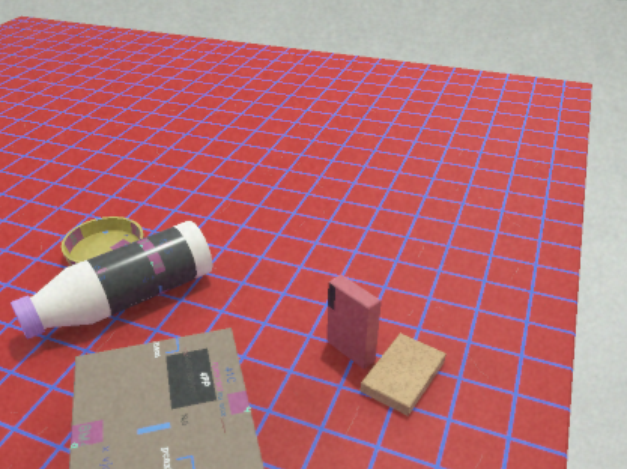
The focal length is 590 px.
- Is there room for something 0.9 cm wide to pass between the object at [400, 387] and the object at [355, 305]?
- No.
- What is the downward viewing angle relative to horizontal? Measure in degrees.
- Around 36°.
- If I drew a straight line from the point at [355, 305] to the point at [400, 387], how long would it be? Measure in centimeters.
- Around 6.3 cm.
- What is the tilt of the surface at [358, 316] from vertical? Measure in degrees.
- Around 0°.
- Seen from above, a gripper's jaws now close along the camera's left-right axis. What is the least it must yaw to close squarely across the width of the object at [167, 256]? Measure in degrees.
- Around 53°.
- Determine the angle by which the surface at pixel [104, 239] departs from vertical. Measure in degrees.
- Around 89°.
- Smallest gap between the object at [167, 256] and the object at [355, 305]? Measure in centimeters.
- Around 11.7 cm.
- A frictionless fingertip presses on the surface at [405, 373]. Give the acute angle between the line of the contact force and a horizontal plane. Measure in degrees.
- Around 90°.
